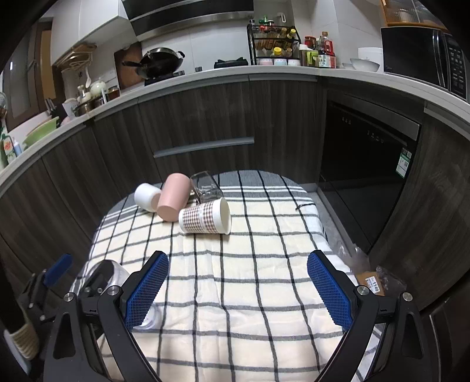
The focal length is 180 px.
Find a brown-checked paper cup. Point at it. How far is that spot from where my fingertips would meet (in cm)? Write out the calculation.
Where the fingertips would meet: pixel (239, 252), depth ~ 12.9 cm
Brown-checked paper cup: pixel (211, 217), depth ~ 32.9 cm
Forward = object depth - fingertip depth = 32.9 - 12.9 = 20.0 cm
Right of the fingertips ~ -5.0 cm
Down from the fingertips ~ -0.9 cm
Straight-line distance = sqrt(forward**2 + right**2 + down**2) = sqrt(20.0**2 + (-5.0)**2 + (-0.9)**2) = 20.6 cm
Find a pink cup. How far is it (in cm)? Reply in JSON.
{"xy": [176, 189], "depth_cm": 41.0}
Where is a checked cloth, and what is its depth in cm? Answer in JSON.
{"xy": [240, 309], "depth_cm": 24.1}
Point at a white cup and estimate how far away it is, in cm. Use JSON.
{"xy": [146, 195], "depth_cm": 41.3}
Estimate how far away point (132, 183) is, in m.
1.07
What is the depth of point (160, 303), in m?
0.25
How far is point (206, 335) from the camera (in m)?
0.21
